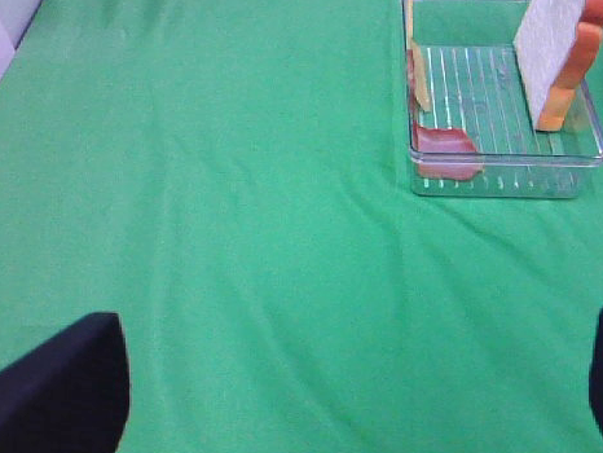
Sideways, where's the green cloth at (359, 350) compared to the fingertips, in mm? Tell me briefly.
=> My estimate is 4 mm right.
For a student exercise: find the displacement, in the gripper frame, from the fingertips to the bread slice at (558, 39). (Unit: mm) Reply in plain English.
=> To get to the bread slice at (558, 39): 150 mm right, 6 mm up and 369 mm forward.
What's the forward offset of the green cloth from the fingertips along the tool axis, in mm? Tell me briefly.
=> About 223 mm.
